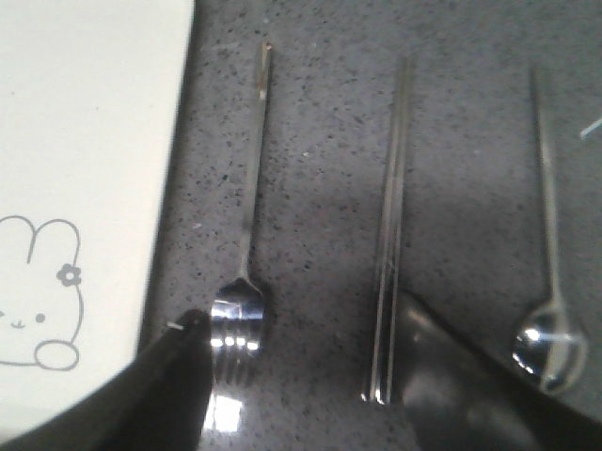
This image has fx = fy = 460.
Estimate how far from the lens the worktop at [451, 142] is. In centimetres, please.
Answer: The worktop at [451, 142] sits about 26.7 centimetres away.
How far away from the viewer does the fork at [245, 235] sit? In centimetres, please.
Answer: About 24.5 centimetres.
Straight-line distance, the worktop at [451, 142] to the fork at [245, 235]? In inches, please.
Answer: ~5.1 inches
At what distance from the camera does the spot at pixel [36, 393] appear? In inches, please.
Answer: The spot at pixel [36, 393] sits about 8.7 inches away.
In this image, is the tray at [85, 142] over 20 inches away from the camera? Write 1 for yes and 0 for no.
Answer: 0
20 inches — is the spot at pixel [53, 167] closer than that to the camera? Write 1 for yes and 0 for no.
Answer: 1
